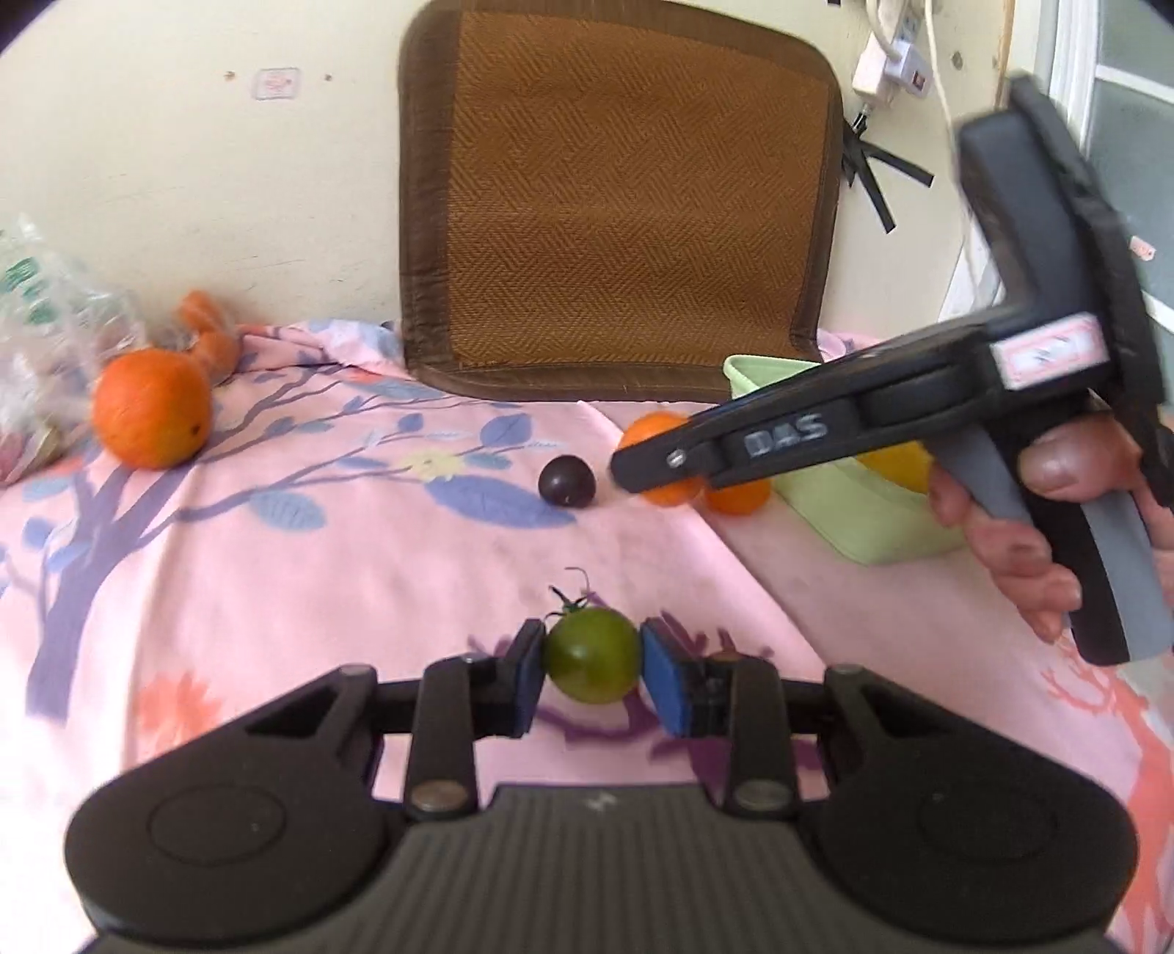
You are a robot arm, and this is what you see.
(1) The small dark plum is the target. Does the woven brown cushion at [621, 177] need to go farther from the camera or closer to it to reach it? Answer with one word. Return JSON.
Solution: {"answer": "closer"}
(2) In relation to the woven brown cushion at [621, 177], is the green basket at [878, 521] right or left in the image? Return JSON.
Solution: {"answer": "right"}
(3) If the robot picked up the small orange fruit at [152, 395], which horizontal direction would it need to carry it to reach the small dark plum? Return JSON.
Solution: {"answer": "right"}
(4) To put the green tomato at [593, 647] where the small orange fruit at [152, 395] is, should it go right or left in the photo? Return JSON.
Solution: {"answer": "left"}
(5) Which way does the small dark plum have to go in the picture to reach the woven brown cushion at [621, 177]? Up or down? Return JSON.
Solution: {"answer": "up"}
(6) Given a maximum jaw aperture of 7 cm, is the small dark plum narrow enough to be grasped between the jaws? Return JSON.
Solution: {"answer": true}
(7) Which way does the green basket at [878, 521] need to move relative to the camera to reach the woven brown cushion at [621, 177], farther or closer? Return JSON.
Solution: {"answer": "farther"}
